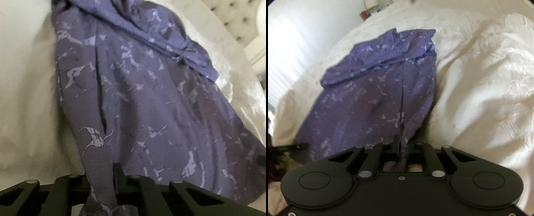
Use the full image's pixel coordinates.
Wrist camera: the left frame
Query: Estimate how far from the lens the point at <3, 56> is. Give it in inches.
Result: Looks like 5.8 in.
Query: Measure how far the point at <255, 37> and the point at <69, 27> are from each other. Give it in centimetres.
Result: Close to 155.9 cm.
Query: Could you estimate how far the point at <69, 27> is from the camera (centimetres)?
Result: That's 21.2 cm.
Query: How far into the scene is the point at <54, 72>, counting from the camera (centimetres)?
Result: Its depth is about 17.8 cm.
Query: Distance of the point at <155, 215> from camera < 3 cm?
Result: no
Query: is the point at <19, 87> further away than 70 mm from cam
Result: yes
